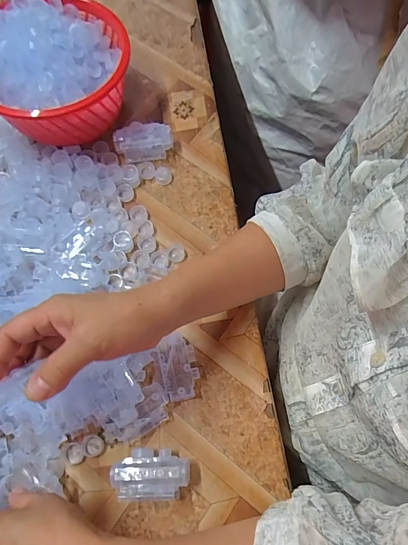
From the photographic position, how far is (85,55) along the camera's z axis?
0.46m

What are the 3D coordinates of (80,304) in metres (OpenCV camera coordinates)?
(-0.090, 0.028, 0.264)

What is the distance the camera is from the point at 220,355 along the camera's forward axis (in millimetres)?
363

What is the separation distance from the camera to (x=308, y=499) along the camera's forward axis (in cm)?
22.6

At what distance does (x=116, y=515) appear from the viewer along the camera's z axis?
1.002 ft

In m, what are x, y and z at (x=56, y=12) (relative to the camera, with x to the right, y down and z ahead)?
(-0.165, -0.286, 0.471)

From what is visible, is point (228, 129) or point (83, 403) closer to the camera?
point (83, 403)

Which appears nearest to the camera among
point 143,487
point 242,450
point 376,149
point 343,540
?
point 343,540

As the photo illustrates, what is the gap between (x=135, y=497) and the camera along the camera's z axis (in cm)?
28.7

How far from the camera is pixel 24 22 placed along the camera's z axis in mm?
444

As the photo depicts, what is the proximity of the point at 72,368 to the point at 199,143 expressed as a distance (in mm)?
338

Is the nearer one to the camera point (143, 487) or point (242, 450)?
point (143, 487)

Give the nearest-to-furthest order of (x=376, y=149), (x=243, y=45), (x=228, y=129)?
(x=376, y=149), (x=243, y=45), (x=228, y=129)

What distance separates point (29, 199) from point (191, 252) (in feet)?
0.65

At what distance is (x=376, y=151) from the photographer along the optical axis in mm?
246

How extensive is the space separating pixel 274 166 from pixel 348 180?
0.52 m

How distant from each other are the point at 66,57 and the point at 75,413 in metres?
0.38

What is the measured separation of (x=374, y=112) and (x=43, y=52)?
13.84 inches

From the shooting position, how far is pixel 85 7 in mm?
488

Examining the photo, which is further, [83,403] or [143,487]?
[83,403]

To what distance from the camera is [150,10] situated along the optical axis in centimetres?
58.1

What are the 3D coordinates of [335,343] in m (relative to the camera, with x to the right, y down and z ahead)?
(0.118, 0.067, 0.300)

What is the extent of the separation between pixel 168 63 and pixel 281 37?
19.5cm
